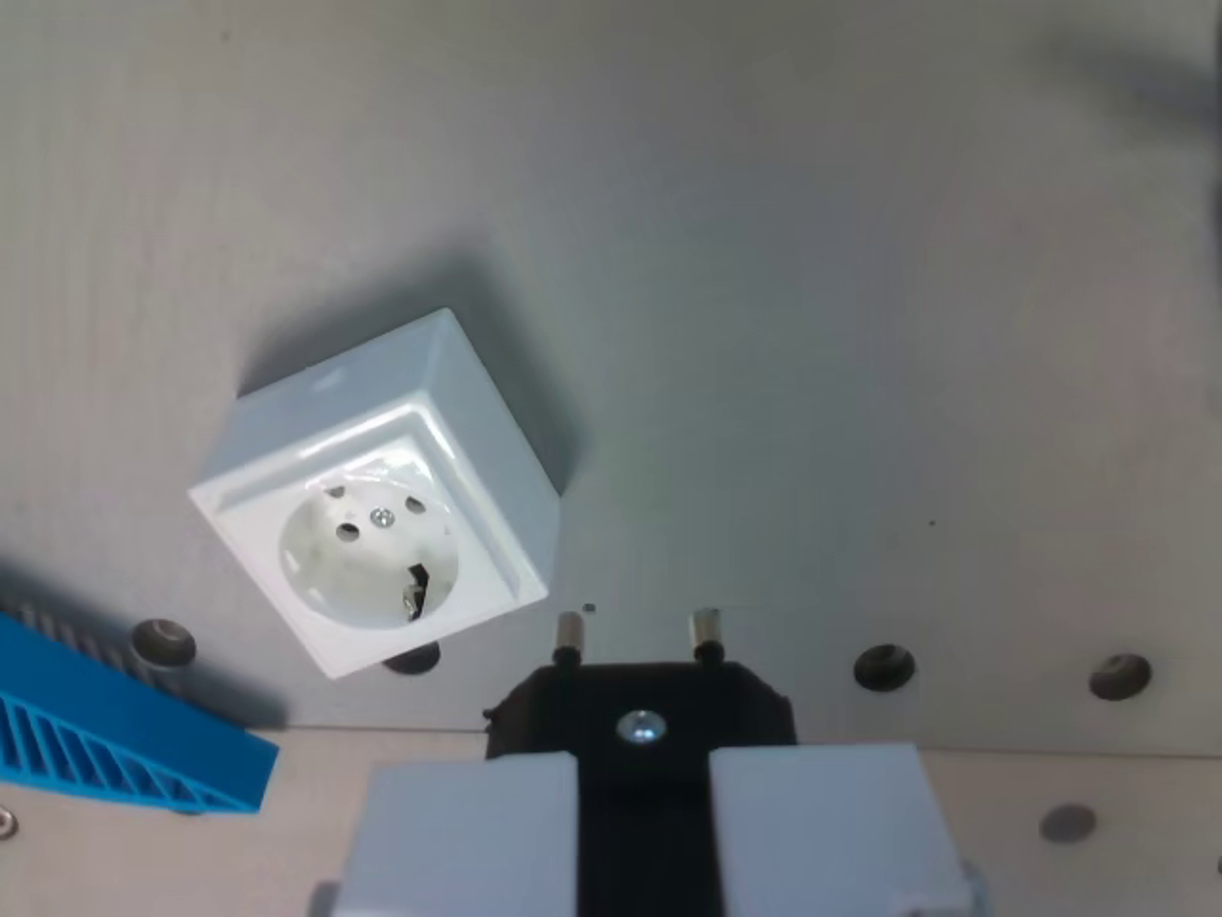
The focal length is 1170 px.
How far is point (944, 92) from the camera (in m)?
0.262
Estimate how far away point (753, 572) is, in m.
0.327
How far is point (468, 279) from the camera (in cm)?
28.3
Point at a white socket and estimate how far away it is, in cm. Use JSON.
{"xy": [375, 486], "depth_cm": 27.3}
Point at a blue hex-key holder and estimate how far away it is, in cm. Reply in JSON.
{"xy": [86, 730], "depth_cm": 31.3}
